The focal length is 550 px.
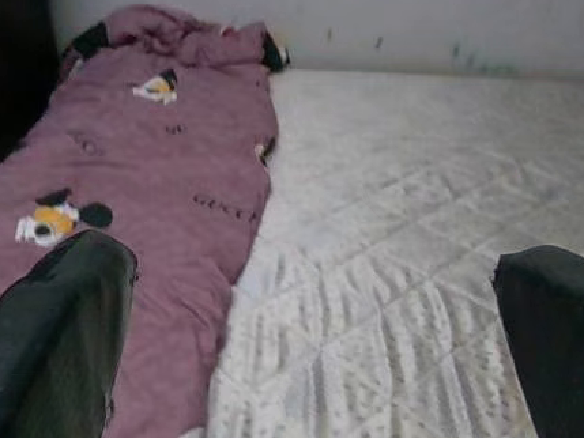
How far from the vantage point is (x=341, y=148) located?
99.5 cm

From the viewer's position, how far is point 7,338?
0.205 ft

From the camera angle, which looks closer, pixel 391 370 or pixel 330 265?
pixel 391 370

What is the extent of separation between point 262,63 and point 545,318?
4.039 feet

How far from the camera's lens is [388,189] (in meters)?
0.879

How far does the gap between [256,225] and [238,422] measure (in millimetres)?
329

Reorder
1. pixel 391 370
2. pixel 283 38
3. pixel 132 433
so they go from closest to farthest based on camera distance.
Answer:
pixel 132 433 < pixel 391 370 < pixel 283 38

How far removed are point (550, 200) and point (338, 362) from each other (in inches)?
19.37

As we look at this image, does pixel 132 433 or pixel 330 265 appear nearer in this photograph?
pixel 132 433

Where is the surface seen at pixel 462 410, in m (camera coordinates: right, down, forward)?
(0.162, 0.183, 0.527)

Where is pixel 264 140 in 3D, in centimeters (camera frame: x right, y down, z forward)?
(-4.8, -13.4, 95.5)

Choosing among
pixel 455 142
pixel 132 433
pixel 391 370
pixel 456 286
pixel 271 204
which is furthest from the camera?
pixel 455 142

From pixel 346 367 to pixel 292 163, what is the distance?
0.455 metres

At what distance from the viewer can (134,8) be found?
1.281m

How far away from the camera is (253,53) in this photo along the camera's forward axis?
122.8 cm

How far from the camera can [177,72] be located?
1154mm

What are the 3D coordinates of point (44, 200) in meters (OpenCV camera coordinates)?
(-0.353, -0.026, 0.774)

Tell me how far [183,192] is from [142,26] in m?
0.624

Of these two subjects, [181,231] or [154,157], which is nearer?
[181,231]

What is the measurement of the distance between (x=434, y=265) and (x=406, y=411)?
24.3cm

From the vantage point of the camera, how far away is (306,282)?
68.1cm

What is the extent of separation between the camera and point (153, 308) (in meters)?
0.591

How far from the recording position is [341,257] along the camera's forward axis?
2.383 feet
